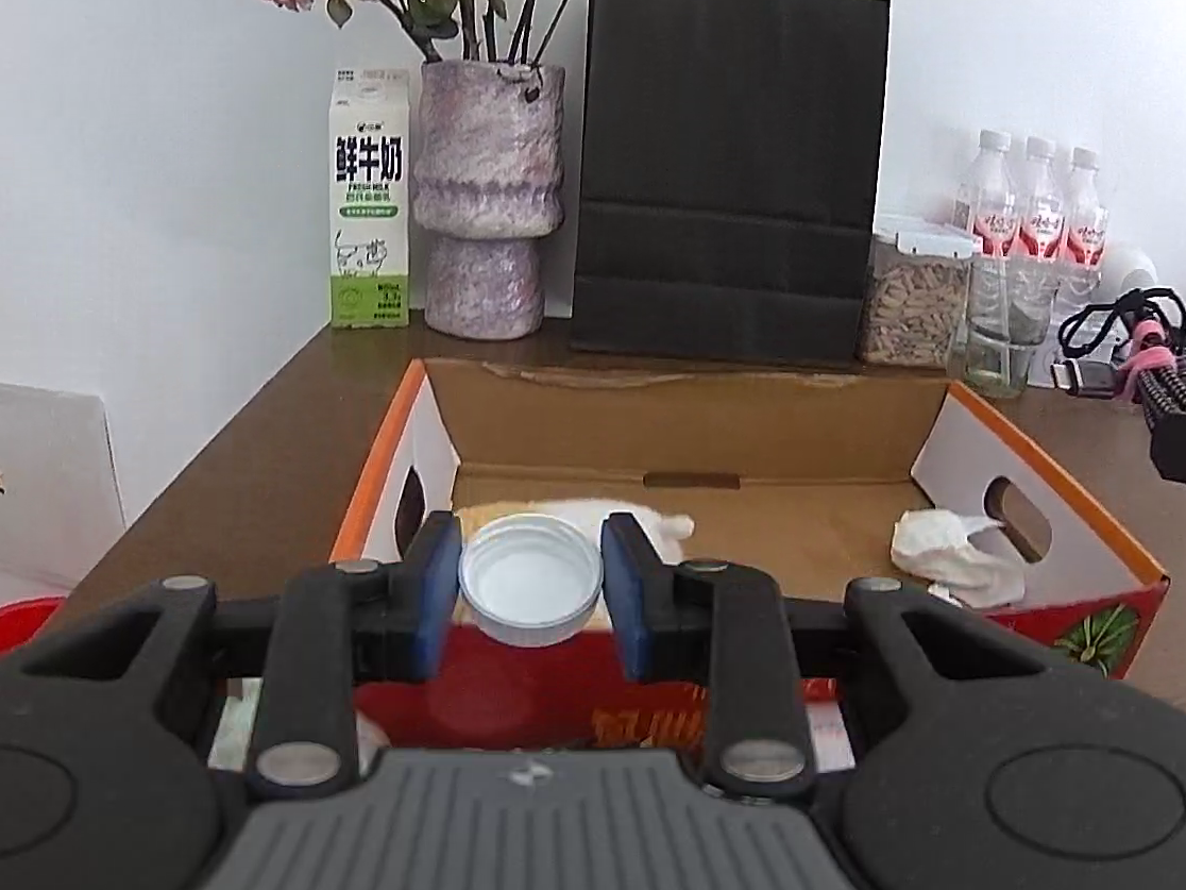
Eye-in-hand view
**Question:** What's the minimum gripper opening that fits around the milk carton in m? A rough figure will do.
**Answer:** 0.07 meters

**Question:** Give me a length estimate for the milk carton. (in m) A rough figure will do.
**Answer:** 0.24 meters

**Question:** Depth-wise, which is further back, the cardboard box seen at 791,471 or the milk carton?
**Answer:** The milk carton

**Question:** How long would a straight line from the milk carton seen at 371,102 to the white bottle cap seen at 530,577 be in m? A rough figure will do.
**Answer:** 0.62 meters

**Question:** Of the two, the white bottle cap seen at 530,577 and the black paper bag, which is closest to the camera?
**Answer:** The white bottle cap

